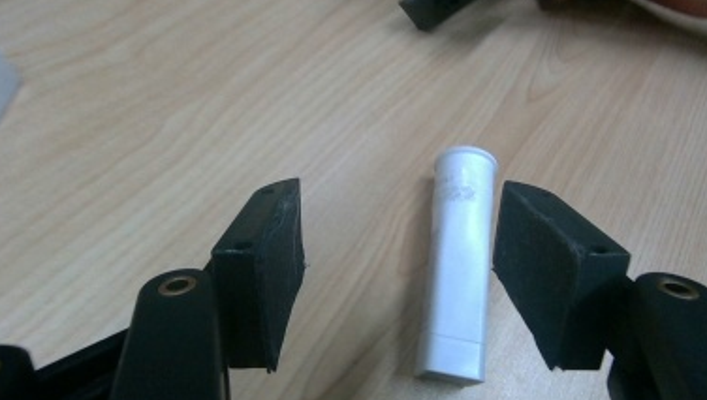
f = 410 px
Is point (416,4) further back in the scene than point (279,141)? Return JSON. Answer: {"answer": true}
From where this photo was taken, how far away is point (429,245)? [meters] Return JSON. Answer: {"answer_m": 0.170}
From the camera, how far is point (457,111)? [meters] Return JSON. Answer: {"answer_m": 0.211}
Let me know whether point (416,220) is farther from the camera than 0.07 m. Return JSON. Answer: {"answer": true}
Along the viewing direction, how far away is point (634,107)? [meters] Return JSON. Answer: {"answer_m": 0.225}
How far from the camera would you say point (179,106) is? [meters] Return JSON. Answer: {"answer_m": 0.197}
